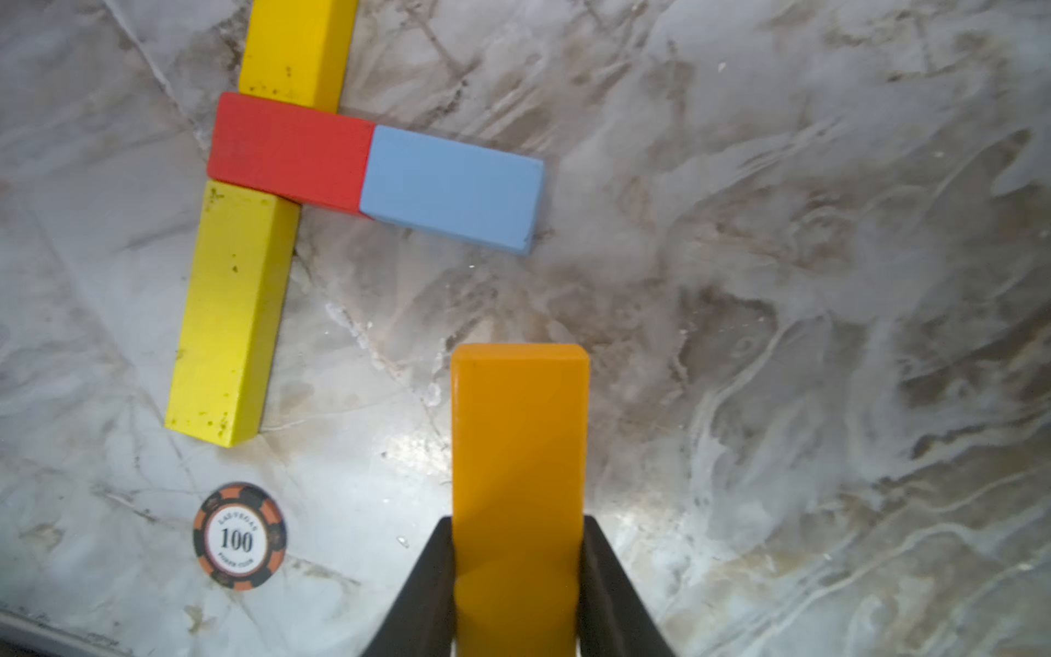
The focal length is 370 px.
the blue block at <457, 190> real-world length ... 60 millimetres
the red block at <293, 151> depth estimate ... 129 millimetres
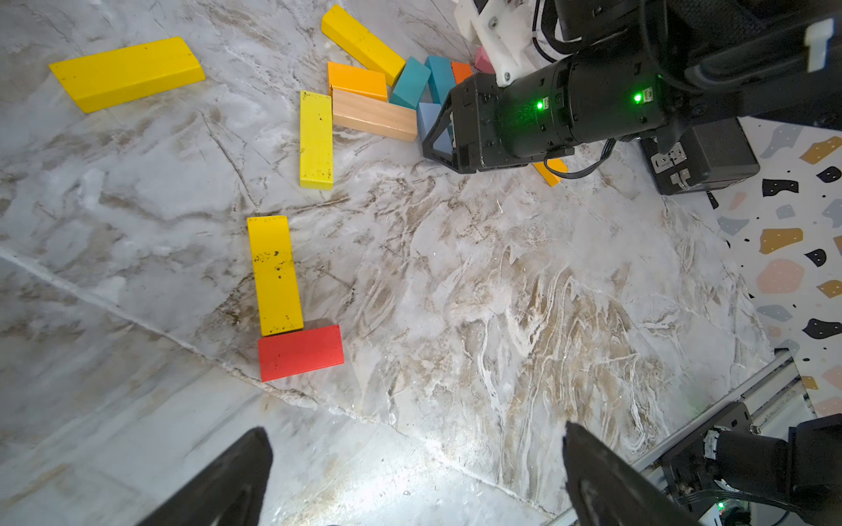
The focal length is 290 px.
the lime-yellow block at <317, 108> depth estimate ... 282 millimetres
